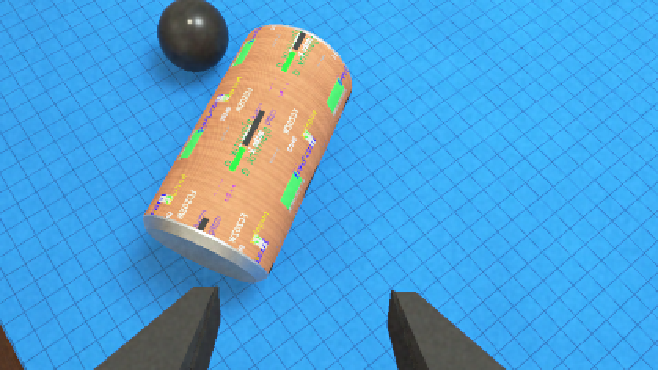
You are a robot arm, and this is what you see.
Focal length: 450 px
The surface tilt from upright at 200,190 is 80 degrees.
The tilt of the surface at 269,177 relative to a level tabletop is 34 degrees.
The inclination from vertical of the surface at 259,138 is 77 degrees.
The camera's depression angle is 67 degrees.
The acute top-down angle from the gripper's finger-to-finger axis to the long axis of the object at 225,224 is 68 degrees.
